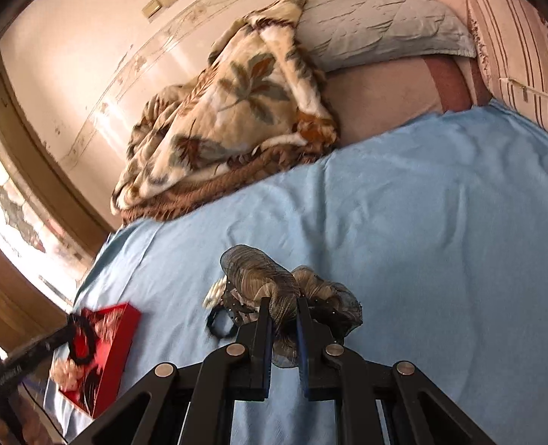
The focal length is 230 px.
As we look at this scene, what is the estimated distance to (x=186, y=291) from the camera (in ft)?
1.111

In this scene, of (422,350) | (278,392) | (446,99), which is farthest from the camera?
(446,99)

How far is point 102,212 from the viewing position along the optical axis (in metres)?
1.116

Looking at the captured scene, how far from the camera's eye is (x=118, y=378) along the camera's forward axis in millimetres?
248

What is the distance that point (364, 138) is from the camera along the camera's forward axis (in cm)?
44.3

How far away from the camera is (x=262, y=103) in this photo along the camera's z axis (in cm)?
41.1

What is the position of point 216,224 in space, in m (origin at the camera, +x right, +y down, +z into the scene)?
(-0.113, 0.004, 0.451)

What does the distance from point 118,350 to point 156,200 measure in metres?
0.466

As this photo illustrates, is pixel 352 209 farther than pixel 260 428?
Yes

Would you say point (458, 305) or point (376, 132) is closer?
point (458, 305)

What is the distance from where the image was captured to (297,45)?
1.046ft

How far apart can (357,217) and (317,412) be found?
22.1cm

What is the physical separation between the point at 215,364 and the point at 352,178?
33.0 cm

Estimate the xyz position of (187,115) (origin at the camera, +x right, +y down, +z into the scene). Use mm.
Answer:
(-194, -246, 458)

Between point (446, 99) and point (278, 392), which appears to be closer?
point (278, 392)

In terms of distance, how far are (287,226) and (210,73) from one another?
1.365 ft

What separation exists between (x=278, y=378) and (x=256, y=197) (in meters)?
0.332

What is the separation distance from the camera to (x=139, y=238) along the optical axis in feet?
2.064

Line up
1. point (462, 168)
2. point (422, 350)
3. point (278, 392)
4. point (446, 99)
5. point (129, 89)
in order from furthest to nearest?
1. point (129, 89)
2. point (446, 99)
3. point (462, 168)
4. point (278, 392)
5. point (422, 350)

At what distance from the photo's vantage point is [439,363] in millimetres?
115

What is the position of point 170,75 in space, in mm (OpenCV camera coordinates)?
(-383, -553, 668)

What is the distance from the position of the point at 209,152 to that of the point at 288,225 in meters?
0.254

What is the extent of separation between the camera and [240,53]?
1.243ft
